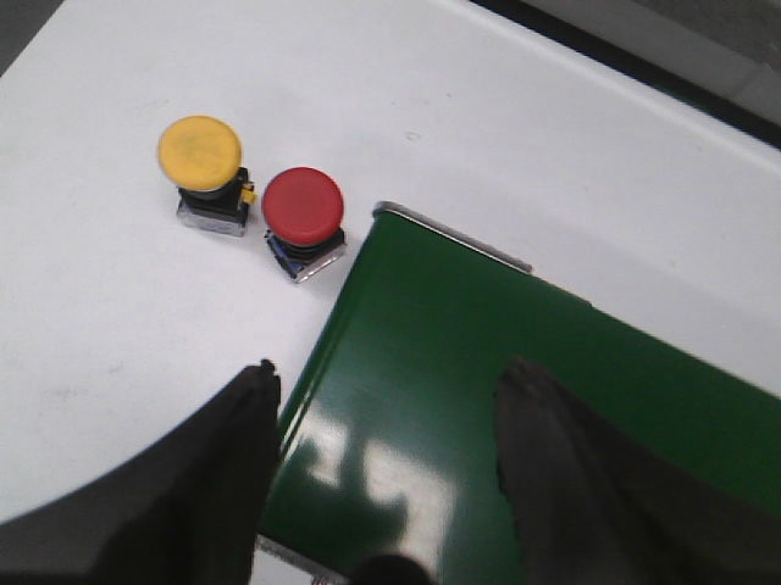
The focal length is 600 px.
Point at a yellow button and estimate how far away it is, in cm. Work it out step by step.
Location: (199, 149)
Endpoints: (159, 153), (241, 153)
Size in the image = 241 - 159 = 82 px
Physical size: about 3.7 cm
Depth = focal length * physical size / size in the image = 600 * 3.7 / 82 = 27.1 cm
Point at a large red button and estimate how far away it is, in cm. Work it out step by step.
Location: (302, 204)
Endpoints: (266, 188), (339, 224)
Size in the image = sqrt((339 - 266)^2 + (224 - 188)^2) = 81 px
Physical size: about 3.8 cm
Depth = focal length * physical size / size in the image = 600 * 3.8 / 81 = 28.1 cm
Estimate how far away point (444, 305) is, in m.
0.28
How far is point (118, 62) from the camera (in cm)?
37.1
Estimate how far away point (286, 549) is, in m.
0.24
